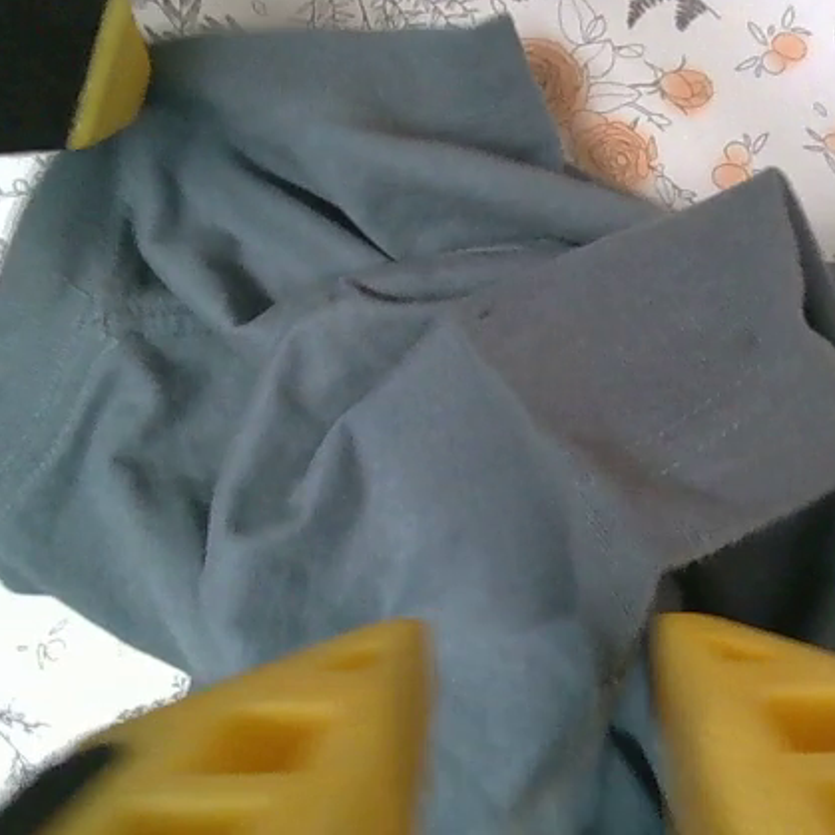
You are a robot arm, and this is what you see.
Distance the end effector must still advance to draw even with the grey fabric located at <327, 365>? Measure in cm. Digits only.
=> 10.4
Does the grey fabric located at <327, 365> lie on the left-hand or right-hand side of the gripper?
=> left
